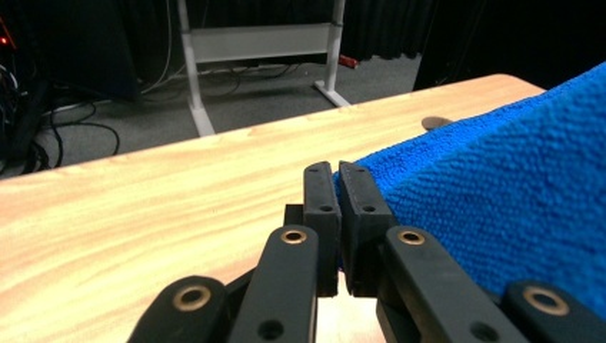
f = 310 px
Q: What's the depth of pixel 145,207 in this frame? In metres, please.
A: ~0.243 metres.
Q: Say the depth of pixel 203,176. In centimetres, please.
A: ~27.6 centimetres.
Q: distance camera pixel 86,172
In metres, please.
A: ~0.267 metres.
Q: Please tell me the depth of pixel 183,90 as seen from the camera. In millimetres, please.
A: ~1715 millimetres.
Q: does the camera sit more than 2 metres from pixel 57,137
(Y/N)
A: N.
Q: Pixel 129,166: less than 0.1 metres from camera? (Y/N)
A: N.
